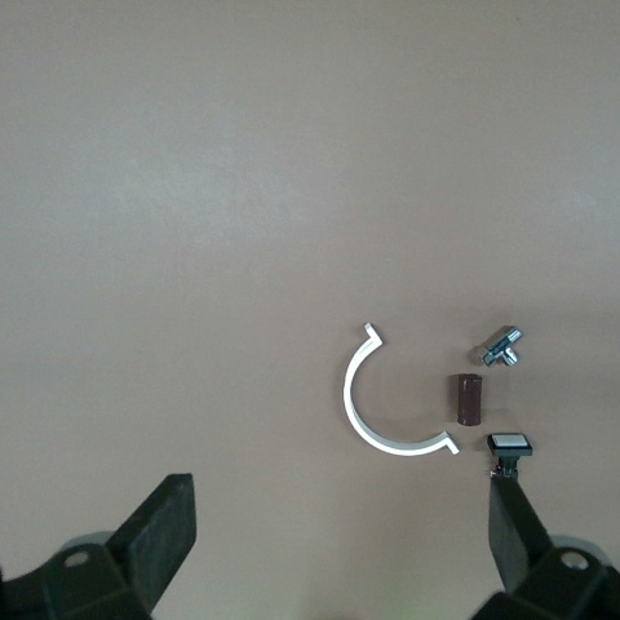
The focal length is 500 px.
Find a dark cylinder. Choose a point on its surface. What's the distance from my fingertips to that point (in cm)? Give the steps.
Where the fingertips would meet: at (342, 504), depth ≈ 16.4 cm
Dark cylinder: at (468, 381), depth ≈ 62.4 cm
Ahead = object depth − fingertip depth = 62.4 − 16.4 = 46.0 cm
Right of the fingertips ≈ 12.8 cm
Down from the fingertips ≈ 2.0 cm
Distance = √(ahead² + right² + down²) = √(46.0² + 12.8² + 2.0²) = 47.8 cm
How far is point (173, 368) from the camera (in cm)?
63.3
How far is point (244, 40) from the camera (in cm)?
57.8
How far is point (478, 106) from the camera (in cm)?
59.6
